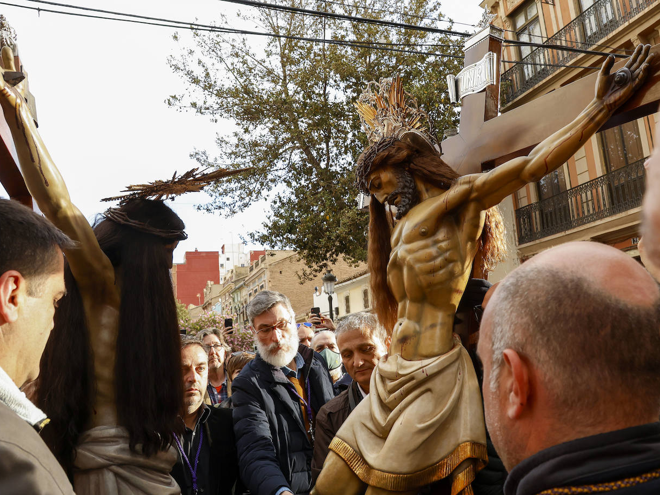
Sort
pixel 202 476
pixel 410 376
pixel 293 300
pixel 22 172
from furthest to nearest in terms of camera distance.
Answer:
pixel 293 300 → pixel 202 476 → pixel 410 376 → pixel 22 172

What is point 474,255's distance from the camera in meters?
3.07

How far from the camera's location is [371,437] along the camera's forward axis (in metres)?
2.73

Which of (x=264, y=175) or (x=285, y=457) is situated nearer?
(x=285, y=457)

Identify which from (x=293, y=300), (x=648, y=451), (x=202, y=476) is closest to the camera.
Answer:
(x=648, y=451)

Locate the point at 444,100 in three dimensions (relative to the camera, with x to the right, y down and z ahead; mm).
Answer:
(2429, -3135, 12907)

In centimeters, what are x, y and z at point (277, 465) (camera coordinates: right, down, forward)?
(-30, 122, 340)

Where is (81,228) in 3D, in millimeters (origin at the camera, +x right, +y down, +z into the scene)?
(-940, -71, 2311)

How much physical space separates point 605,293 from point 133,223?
2.00m

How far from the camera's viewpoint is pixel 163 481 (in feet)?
7.87

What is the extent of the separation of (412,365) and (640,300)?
1681 mm

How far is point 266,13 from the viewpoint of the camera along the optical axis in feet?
48.3

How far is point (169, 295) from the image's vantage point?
2634 millimetres

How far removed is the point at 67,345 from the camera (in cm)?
236

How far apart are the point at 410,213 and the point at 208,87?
40.3 feet

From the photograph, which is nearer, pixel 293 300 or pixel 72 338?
pixel 72 338

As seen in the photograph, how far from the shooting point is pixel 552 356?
1.15 m

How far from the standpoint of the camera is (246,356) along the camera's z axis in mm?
5518

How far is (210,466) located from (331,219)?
9.52m

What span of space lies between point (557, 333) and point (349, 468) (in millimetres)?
1768

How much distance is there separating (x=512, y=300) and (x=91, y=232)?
1.75 metres

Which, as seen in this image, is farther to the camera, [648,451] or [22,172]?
[22,172]

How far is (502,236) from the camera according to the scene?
10.9 ft
